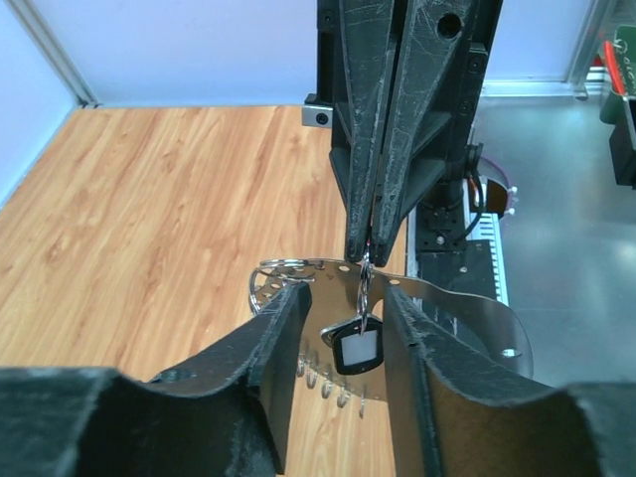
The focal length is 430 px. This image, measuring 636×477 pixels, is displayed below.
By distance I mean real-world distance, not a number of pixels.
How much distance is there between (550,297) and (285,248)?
0.367 meters

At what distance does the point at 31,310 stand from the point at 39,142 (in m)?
0.404

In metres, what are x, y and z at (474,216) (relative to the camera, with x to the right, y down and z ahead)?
(0.233, -0.033, 0.625)

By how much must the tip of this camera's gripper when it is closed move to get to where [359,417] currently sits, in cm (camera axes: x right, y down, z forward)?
(3.9, 18.5, 33.5)

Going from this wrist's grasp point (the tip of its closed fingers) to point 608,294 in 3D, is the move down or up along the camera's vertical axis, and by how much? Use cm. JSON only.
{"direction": "down", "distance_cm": 5.2}

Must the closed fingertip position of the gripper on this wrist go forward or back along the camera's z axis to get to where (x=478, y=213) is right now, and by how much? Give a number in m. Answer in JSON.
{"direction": "forward", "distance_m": 0.429}

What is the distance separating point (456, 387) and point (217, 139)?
803 millimetres

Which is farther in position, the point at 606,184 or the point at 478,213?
the point at 606,184

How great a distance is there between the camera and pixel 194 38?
32.93 inches

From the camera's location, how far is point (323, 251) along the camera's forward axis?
24.72 inches

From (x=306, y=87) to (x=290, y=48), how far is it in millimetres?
88

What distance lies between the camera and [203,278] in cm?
63.0

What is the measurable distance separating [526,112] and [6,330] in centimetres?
89.0

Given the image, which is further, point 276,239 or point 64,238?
point 64,238

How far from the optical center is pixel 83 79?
958mm

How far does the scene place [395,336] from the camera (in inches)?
3.78

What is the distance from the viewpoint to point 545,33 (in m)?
0.716

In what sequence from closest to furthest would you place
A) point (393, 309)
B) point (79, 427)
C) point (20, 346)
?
point (79, 427) < point (393, 309) < point (20, 346)

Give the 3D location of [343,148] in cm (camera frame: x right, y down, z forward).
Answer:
(1.2, -4.0, 19.3)

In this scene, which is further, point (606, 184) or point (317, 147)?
point (317, 147)

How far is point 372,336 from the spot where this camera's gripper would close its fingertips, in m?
0.022

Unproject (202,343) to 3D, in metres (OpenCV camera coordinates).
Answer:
(-0.150, 0.137, 0.569)

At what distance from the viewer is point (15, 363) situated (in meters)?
0.594

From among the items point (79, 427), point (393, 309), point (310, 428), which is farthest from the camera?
point (310, 428)

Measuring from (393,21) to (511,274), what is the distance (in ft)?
1.598

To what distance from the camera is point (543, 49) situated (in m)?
0.737

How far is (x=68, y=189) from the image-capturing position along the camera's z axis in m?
0.790
